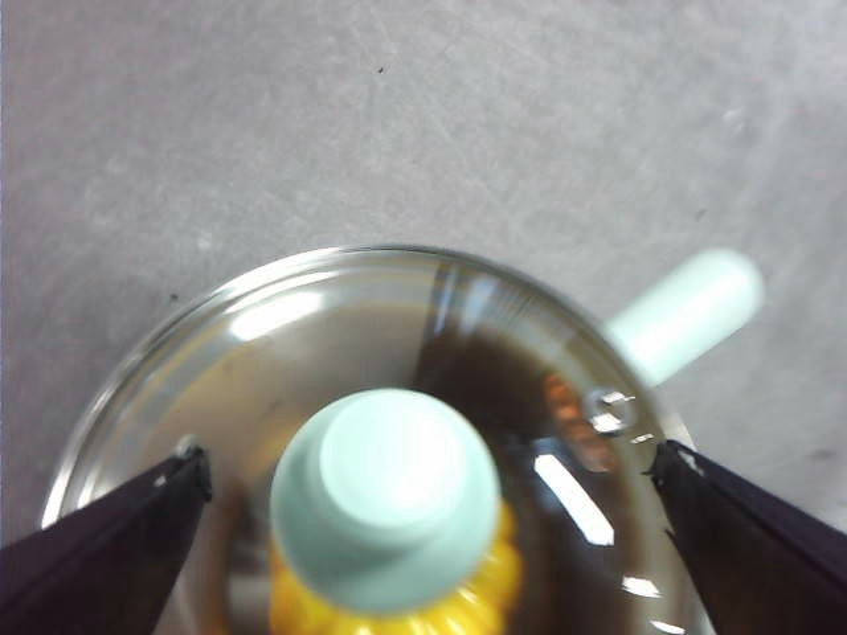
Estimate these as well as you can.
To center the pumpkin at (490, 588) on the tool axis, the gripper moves 0.5 in right and 1.6 in down.
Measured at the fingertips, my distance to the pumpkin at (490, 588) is 1.7 in.
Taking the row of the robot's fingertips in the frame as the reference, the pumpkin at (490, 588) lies below it.
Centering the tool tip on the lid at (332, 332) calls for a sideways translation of 1.2 in left.
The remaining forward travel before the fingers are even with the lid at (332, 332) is 2.3 in.
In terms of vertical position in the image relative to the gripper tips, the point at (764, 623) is further down.
